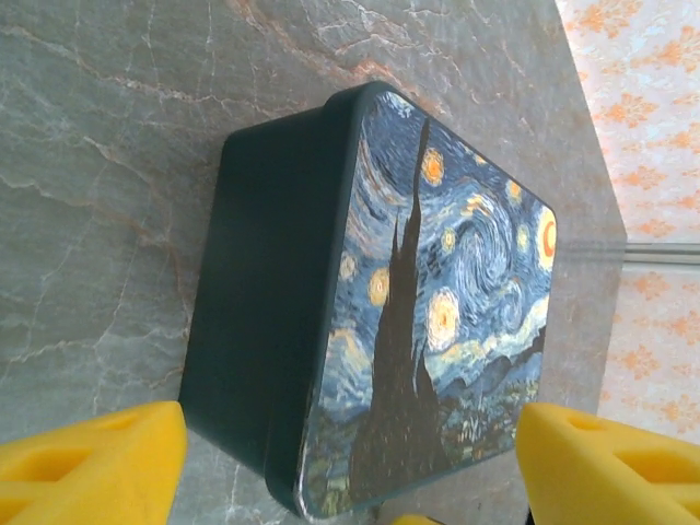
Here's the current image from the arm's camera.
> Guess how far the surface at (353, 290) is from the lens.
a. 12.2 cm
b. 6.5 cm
a
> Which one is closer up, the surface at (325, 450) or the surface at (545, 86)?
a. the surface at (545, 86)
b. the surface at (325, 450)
b
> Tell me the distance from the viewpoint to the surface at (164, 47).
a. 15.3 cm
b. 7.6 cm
a
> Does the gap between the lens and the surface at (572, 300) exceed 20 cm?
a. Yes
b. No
a
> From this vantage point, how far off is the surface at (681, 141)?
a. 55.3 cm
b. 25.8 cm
a
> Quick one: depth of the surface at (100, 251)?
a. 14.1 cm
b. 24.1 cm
a
